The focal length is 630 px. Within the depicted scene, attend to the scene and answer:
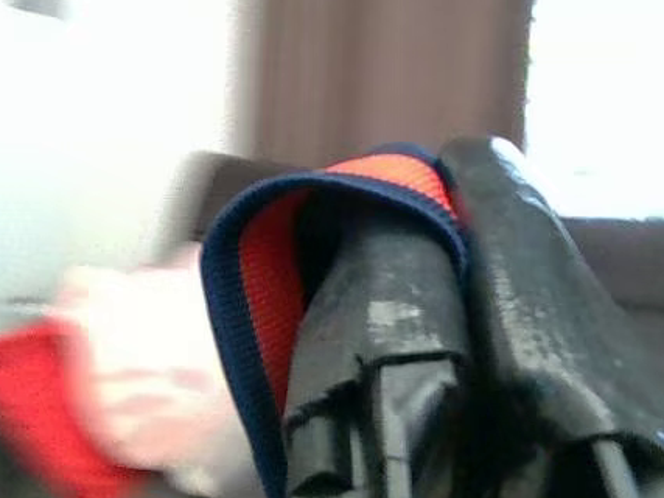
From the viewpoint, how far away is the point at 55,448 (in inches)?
35.71

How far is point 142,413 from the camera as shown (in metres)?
0.91

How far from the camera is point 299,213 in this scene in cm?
7.6

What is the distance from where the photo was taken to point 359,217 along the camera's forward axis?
69 millimetres

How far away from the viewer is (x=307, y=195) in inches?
2.95

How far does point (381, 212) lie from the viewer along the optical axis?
0.07m

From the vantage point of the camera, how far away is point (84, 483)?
90.5cm

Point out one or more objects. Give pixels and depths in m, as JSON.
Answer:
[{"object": "navy-and-red webbing strap", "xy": [268, 296], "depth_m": 0.076}]

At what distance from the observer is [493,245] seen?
62 millimetres
